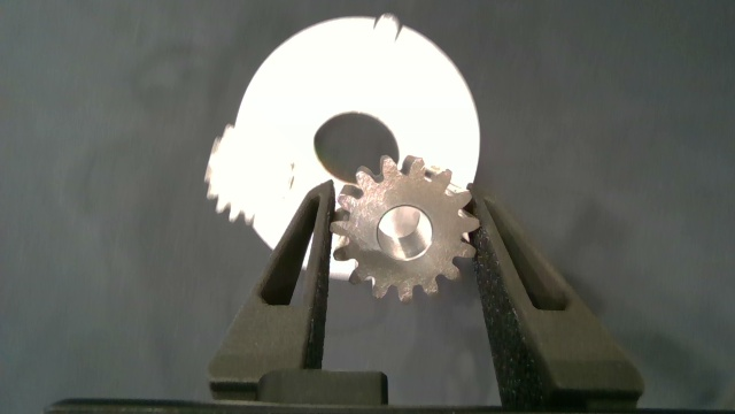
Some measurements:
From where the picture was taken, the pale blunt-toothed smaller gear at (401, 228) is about 12 cm away.
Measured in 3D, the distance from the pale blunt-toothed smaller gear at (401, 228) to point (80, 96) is 21 cm.
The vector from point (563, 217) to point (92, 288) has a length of 28 cm.
